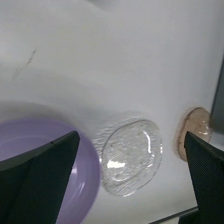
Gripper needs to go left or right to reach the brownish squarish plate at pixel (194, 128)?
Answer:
right
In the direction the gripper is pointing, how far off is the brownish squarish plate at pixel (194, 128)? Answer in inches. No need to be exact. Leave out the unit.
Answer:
8
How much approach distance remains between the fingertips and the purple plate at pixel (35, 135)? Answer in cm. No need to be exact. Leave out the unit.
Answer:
4
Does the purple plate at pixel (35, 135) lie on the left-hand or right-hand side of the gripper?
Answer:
left
